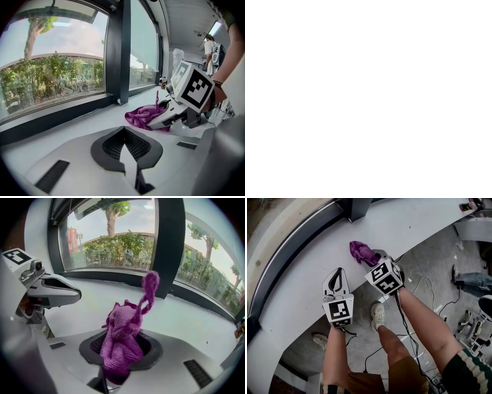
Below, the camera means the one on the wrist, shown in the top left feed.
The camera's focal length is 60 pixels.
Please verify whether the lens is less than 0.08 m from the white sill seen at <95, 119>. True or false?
false
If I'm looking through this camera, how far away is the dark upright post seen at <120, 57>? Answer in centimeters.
22.7 cm, roughly.
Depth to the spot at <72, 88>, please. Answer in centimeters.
Somewhere near 22.0 cm.
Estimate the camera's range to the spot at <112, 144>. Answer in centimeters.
Roughly 6.8 cm.
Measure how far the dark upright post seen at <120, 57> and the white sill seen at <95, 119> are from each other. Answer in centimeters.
~27.1 cm
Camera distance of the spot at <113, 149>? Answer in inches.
Estimated at 2.7 in.
